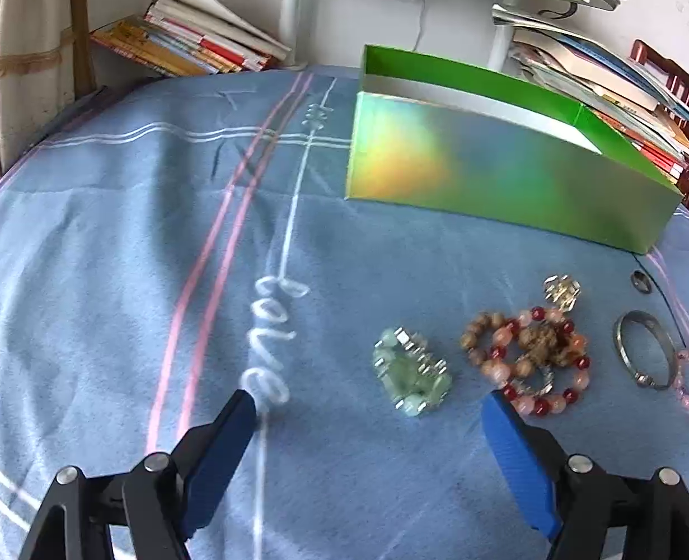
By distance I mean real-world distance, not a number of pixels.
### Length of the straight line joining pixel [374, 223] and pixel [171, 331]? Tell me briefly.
About 127 millimetres apart.

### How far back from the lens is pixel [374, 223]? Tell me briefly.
202 millimetres from the camera.

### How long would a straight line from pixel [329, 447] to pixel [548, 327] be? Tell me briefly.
About 111 millimetres apart.

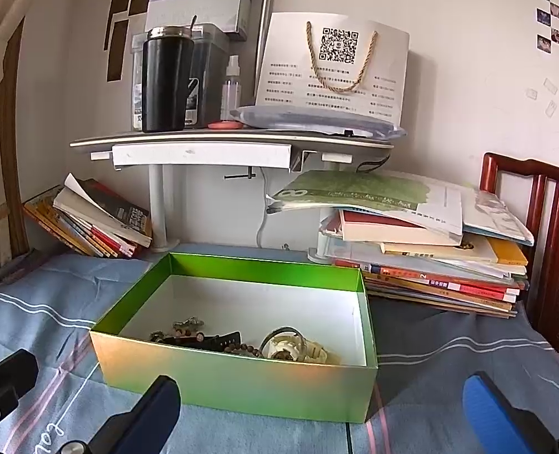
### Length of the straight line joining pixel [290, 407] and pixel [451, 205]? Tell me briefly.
About 337 millimetres apart.

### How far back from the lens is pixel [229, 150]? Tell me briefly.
396 millimetres from the camera.

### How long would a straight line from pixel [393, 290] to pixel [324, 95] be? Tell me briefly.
About 321 millimetres apart.

